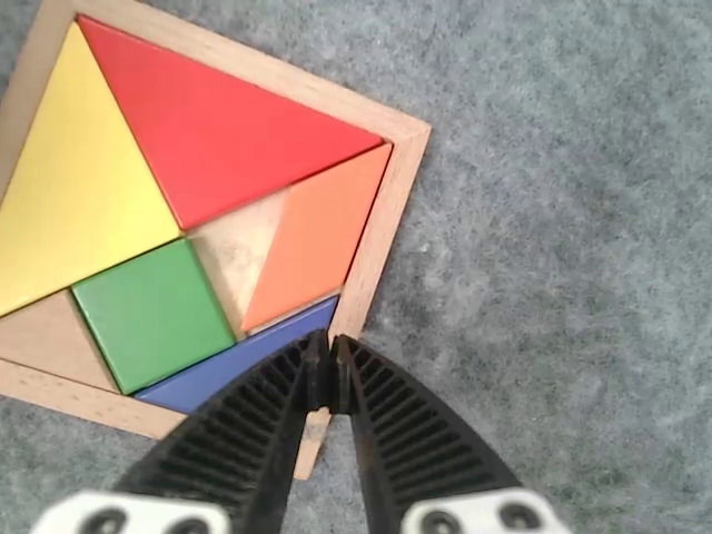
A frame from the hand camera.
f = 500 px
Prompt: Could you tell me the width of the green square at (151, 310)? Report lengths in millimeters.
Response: Roughly 35 mm.

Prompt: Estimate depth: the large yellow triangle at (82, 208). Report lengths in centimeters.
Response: It's about 15 cm away.

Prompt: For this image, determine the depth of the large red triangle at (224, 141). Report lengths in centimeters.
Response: About 15 cm.

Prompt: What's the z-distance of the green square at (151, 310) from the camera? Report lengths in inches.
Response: Maybe 6 in.

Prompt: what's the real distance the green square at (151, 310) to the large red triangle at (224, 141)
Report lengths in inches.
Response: ~2 in

